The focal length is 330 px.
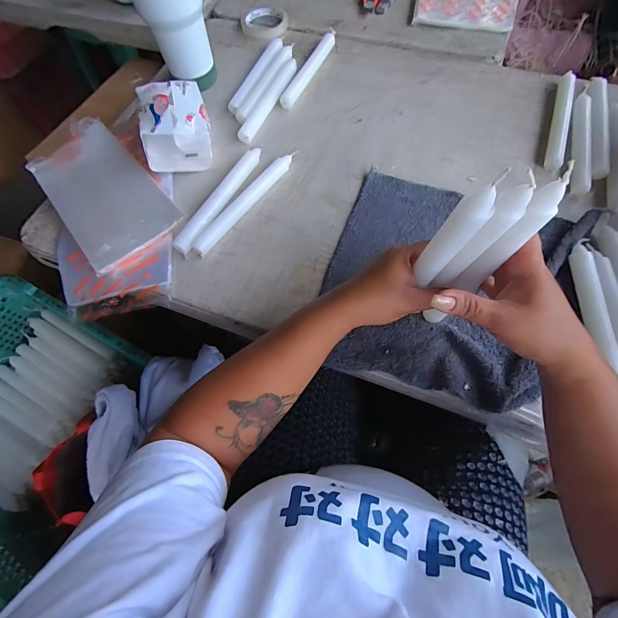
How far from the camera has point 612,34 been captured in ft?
2.746

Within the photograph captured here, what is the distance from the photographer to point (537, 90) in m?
0.542

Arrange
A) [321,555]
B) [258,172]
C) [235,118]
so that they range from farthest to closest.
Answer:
[235,118] > [258,172] > [321,555]

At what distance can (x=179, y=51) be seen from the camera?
530 millimetres

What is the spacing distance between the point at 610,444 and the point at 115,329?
929mm

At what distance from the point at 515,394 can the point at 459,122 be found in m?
0.429

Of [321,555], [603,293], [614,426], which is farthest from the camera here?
[603,293]

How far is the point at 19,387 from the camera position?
678 mm

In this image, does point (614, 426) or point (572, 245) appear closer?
point (614, 426)

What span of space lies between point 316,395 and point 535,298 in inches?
13.88

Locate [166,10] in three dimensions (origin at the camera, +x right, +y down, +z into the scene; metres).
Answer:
(-0.206, -0.431, 0.479)

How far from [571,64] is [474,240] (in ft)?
3.261

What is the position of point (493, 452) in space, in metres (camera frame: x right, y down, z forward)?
(0.251, 0.195, 0.449)

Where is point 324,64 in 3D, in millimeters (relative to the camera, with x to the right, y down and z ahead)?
(28, -441, 596)

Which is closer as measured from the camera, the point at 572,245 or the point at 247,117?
the point at 572,245

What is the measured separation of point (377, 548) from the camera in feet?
0.730

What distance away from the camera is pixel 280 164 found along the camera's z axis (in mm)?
485

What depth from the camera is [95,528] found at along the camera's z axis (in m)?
0.208

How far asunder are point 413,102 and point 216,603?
2.137ft

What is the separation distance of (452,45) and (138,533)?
827 millimetres

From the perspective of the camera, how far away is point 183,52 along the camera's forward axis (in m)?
0.533

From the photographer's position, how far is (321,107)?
0.553m

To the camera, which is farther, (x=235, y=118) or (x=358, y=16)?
(x=358, y=16)
